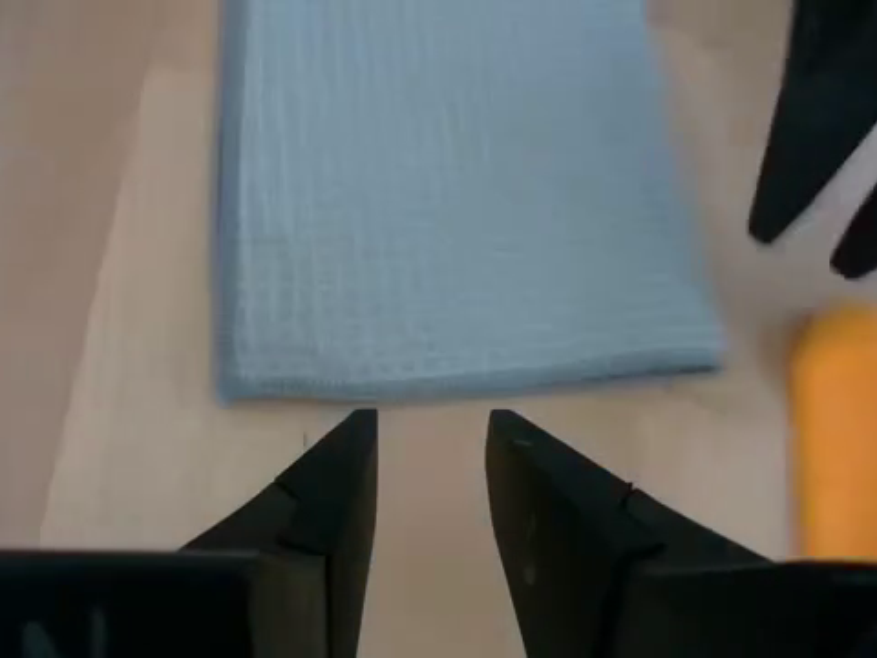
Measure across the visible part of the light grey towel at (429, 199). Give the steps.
Physical size ≈ 17.7 cm
Edge pixels: (220, 199), (682, 199)
Size in the image = 682 - 220 = 462 px
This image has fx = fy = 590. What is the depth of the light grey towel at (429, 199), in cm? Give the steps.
Depth = focal length * physical size / size in the image = 590 * 17.7 / 462 = 22.6 cm
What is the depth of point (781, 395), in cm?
21.3
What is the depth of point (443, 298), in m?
0.207
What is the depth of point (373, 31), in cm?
23.6
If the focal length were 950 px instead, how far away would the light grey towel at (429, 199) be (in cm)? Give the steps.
Depth = focal length * physical size / size in the image = 950 * 17.7 / 462 = 36.4 cm
